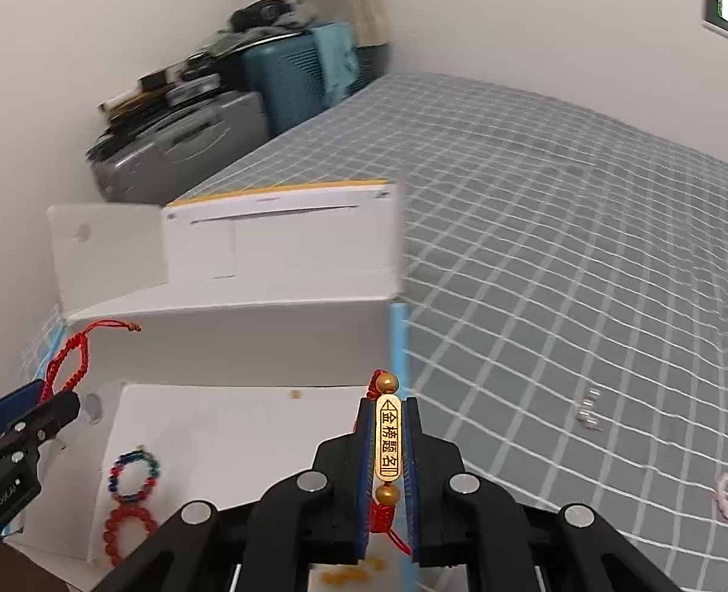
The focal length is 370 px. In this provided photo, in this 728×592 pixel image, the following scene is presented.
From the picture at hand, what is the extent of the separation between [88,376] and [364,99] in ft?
3.22

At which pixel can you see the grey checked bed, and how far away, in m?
(593,229), 0.525 m

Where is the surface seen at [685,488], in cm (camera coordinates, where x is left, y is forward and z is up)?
(-30.8, 21.8, -18.1)

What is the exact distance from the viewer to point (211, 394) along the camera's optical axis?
1.165 feet

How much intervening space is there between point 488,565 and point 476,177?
0.69 m

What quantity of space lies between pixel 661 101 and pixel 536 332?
871 mm

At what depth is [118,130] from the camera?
27.34 inches

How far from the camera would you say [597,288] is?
429 mm

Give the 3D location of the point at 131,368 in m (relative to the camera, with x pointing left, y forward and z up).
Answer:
(0.257, 0.344, -0.074)

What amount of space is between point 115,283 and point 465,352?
0.42m

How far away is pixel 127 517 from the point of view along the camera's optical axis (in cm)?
26.1

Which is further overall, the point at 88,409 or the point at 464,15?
the point at 464,15

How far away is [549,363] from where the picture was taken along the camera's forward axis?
0.35 metres

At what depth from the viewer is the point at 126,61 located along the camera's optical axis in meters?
0.69

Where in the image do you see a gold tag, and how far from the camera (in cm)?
(388, 448), 10.5 cm

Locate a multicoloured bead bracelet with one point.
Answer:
[133, 476]

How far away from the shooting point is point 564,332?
0.38 metres

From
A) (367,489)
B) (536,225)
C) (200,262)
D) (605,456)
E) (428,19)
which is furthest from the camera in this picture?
(428,19)

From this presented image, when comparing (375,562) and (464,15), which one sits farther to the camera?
(464,15)

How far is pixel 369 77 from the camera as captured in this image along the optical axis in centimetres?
111.0
